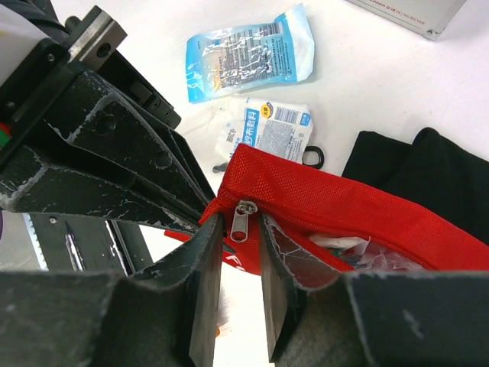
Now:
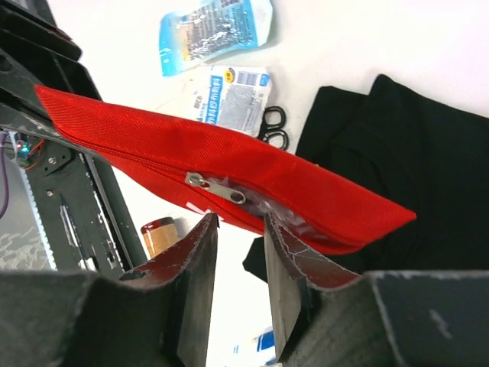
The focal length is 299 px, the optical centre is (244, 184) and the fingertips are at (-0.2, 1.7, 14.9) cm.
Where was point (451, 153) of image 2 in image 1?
out of view
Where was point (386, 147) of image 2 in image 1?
[431, 201]
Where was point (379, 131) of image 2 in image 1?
[425, 184]
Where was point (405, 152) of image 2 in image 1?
[450, 207]
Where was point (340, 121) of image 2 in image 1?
[383, 169]
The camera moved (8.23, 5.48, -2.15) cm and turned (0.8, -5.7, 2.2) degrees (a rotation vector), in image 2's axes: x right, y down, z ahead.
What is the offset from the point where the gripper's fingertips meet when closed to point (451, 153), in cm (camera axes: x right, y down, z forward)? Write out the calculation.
Same point in image 1: out of view, so can't triangulate
Depth ≈ 30.3 cm
Right of the camera ≈ 21.2 cm
Down from the camera ≈ -3.2 cm
From the fingertips = (right, down, depth) - fingertips = (21.2, -3.2, 30.3) - (-0.2, 1.7, 14.9) = (21.4, -4.9, 15.4) cm
Would closing now pinch that exact spot? no
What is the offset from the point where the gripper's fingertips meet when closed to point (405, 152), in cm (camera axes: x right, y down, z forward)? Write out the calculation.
Same point in image 1: (450, 207)
Lens distortion: small
With the camera's turn undone = (450, 207) rotated by (-0.8, 5.7, -2.2) degrees = (498, 204)
Shift in x = 498 - 405 = 93 px
Pixels from centre = 498 - 244 = 254 px
Depth = (focal length · move right - pixels from centre · move ahead) / shift = (299 · 8.23 - 254 · (-2.15)) / 93 = (2460.77 - (-546.1)) / 93 = 3006.87 / 93 = 32.3 cm
Right of the camera ≈ 17.5 cm
Down from the camera ≈ -3.5 cm
From the fingertips = (right, down, depth) - fingertips = (17.5, -3.5, 32.3) - (-0.2, 1.7, 14.9) = (17.7, -5.2, 17.4) cm
Would closing now pinch that exact spot? no
